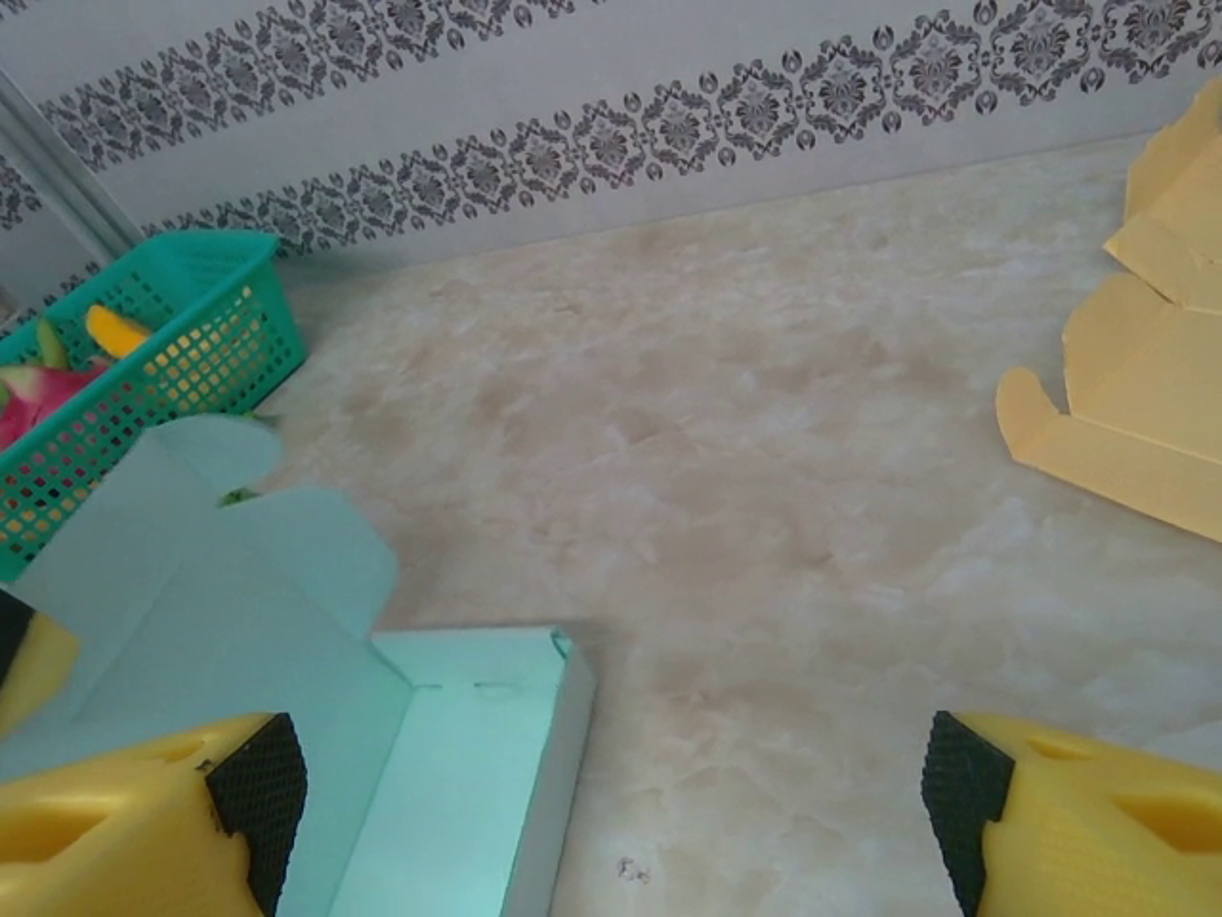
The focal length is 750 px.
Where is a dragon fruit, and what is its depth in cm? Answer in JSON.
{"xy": [41, 390], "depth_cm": 56.3}
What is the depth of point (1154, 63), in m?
0.45
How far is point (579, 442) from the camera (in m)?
0.46
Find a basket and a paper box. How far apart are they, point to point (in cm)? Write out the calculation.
Basket: at (226, 344), depth ≈ 60.2 cm
Paper box: at (210, 612), depth ≈ 27.2 cm
Difference across the image ≈ 22.4 cm
Depth difference = 60.2 - 27.2 = 33.0 cm
Straight-line distance = √(difference across the image² + depth difference²) = √(22.4² + 33.0²) = 39.9 cm
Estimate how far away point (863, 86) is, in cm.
50.7
